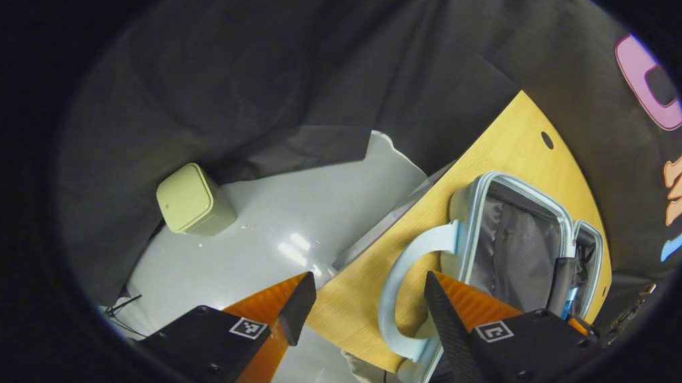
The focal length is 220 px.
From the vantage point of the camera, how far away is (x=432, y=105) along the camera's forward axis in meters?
0.679

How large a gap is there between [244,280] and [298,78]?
0.845 meters

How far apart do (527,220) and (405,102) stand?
2.326 ft

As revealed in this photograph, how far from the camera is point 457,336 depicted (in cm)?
6.2

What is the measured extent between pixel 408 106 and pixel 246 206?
824 millimetres

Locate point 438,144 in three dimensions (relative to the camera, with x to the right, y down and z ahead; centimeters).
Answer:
(40.5, -22.9, 82.2)

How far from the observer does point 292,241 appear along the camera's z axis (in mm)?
869

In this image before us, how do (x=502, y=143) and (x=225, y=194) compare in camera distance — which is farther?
(x=225, y=194)

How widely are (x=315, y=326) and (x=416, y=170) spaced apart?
103.1cm

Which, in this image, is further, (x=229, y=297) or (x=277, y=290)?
(x=229, y=297)

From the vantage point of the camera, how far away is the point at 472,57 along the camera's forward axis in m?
0.425

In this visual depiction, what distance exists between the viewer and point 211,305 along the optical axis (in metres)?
0.690

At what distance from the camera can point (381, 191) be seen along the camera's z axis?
39.58 inches

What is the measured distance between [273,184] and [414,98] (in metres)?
0.716

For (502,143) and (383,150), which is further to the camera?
(383,150)

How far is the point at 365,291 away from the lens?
188mm

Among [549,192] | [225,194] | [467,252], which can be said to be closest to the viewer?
[467,252]

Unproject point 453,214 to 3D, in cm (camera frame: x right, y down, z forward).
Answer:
(12.1, 2.9, 20.8)

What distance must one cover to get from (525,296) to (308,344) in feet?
2.784

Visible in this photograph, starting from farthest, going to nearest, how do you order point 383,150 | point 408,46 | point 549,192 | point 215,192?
point 383,150, point 215,192, point 408,46, point 549,192

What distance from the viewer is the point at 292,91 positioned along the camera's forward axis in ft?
1.628

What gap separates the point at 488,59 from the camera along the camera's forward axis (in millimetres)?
393

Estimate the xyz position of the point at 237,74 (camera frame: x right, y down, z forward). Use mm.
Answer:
(-212, -252, 326)
